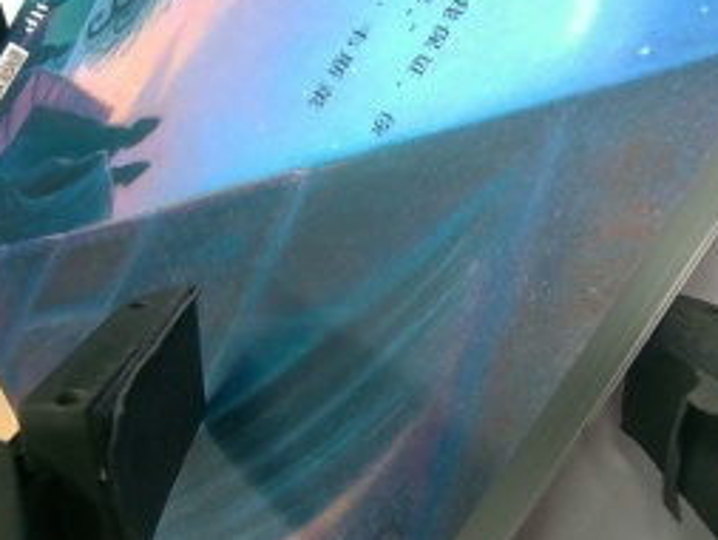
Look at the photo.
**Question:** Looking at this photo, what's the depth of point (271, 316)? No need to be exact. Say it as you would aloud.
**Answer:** eleven centimetres

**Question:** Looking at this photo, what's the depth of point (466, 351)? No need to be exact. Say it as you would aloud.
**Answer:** eight centimetres

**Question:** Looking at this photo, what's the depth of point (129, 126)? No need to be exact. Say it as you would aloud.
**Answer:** seventeen centimetres

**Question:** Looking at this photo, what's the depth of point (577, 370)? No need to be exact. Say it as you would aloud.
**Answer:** eight centimetres

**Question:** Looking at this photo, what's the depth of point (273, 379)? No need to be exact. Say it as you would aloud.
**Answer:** ten centimetres

